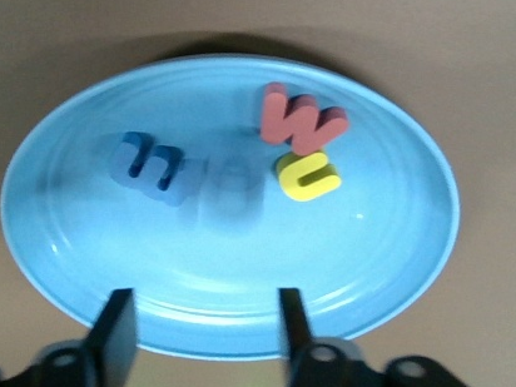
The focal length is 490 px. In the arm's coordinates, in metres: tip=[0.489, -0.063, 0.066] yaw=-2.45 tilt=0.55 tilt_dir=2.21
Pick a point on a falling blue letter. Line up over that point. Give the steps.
Falling blue letter: at (223, 194)
Spot straight below the gripper: (215, 175)
Error right in the image ~ 0.003 m
Error up in the image ~ -0.012 m
Image right, in the arm's axes = (cos(yaw), sin(yaw)) = (cos(-2.45), sin(-2.45)) = (-0.770, -0.638)
Image up, in the arm's axes = (-sin(yaw), cos(yaw)) = (0.638, -0.770)
Move = error right * image right + error up * image up = 0.003 * (-0.770, -0.638) + (-0.012) * (0.638, -0.770) = (-0.010, 0.007) m
Target = tip + move = (0.489, -0.063) + (-0.010, 0.007) = (0.479, -0.056) m
Distance to move = sqrt((-0.010)**2 + 0.007**2) = 0.012 m
Already lined up (within 0.02 m)? 0.012 < 0.02, so yes
